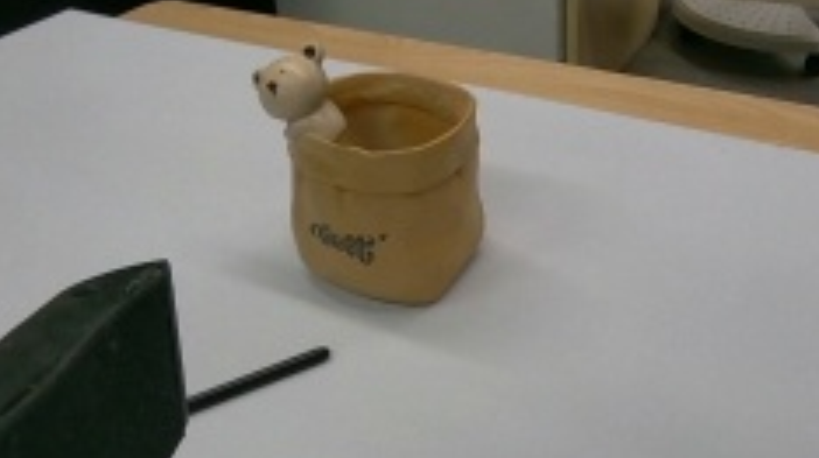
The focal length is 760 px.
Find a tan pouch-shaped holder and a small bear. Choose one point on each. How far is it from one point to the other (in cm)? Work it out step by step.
Tan pouch-shaped holder: pixel (386, 201), depth ~ 29.2 cm
Small bear: pixel (292, 82), depth ~ 28.5 cm
Offset across the image ~ 5.6 cm
Depth offset = 29.2 - 28.5 = 0.7 cm
Distance = sqrt(offset across the image**2 + depth offset**2) = sqrt(5.6**2 + 0.7**2) = 5.6 cm
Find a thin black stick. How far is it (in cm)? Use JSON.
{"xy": [313, 358], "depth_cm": 30.0}
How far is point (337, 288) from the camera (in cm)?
33.9
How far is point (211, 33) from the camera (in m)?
0.649
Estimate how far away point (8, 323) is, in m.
0.335
